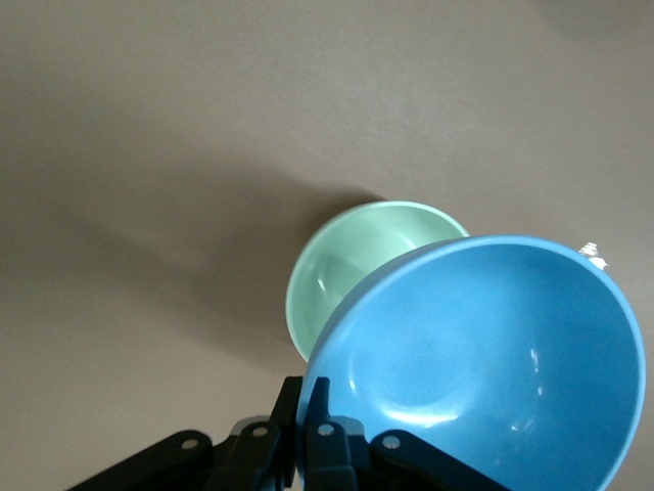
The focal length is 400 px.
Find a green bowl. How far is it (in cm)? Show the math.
Position in the image: (371, 234)
Edge pixels: (286, 314), (427, 206)
Size in pixels = √((427 − 286)² + (314 − 206)²) = 178 px
True size ≈ 11.7 cm
Depth = focal length × true size ÷ size in pixels = 400 × 11.7 ÷ 178 = 26.3 cm
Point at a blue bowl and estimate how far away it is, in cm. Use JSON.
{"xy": [488, 347], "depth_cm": 17.2}
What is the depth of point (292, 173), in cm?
27.3
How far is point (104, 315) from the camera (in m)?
0.28
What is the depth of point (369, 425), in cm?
17.0
